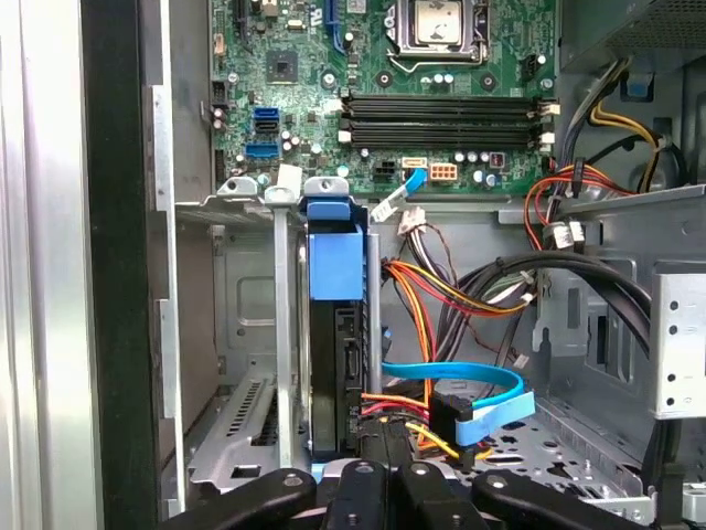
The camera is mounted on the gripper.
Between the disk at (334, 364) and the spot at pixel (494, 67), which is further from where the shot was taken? spot at pixel (494, 67)
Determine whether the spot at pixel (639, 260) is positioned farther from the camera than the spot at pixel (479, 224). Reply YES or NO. NO.
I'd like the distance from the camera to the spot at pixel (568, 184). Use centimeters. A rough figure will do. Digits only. 31
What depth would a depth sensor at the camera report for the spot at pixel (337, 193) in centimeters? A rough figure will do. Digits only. 17
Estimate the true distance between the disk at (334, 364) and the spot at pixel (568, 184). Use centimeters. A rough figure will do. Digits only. 23
